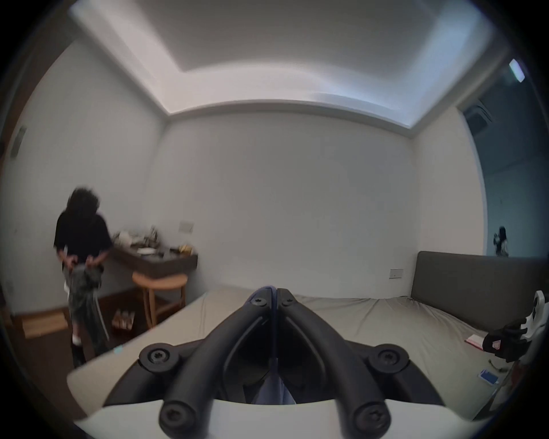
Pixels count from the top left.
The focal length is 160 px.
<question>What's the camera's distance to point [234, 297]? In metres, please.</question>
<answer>Somewhere near 1.18 metres.</answer>
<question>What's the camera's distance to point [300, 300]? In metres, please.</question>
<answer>Somewhere near 1.25 metres.</answer>
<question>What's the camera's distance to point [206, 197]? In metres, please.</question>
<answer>Somewhere near 1.53 metres.</answer>
